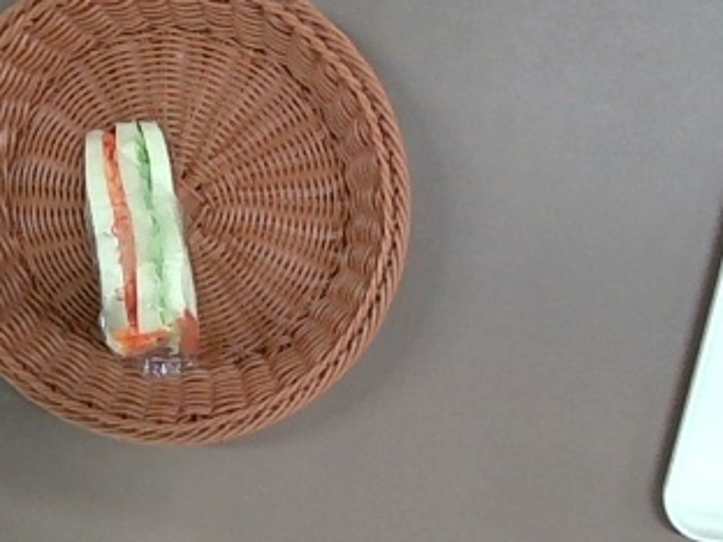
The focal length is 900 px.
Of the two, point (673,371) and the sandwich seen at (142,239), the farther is point (673,371).
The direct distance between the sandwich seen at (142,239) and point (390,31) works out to 20.8 cm.
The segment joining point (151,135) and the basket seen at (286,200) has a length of 9.3 cm.
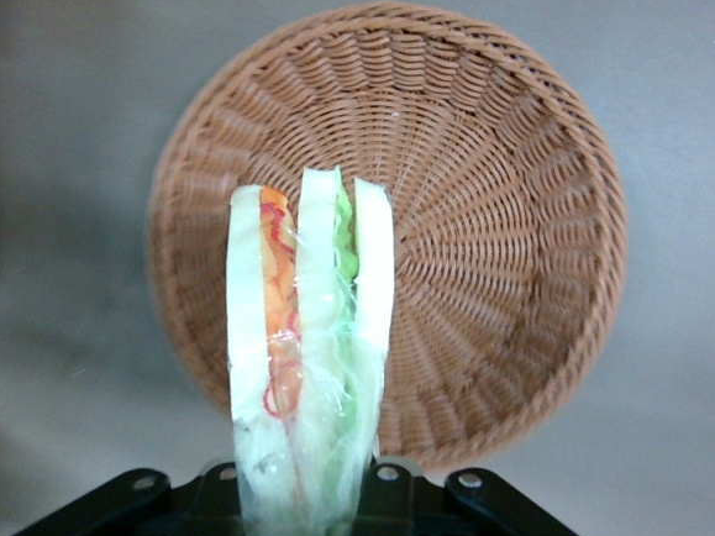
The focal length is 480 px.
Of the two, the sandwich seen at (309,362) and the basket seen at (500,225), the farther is the basket.
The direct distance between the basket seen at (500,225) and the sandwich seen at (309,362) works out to 24.0 cm.
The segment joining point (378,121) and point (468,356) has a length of 17.5 cm.
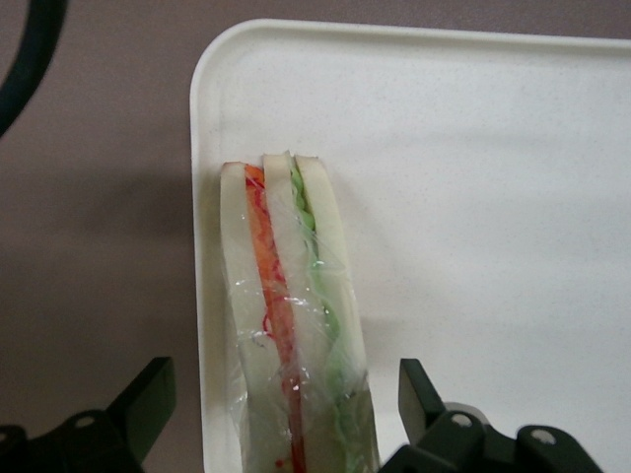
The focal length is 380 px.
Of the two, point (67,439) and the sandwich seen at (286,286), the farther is the sandwich seen at (286,286).
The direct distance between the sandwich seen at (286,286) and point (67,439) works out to 7.6 cm.
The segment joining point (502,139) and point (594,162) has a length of 4.7 cm.
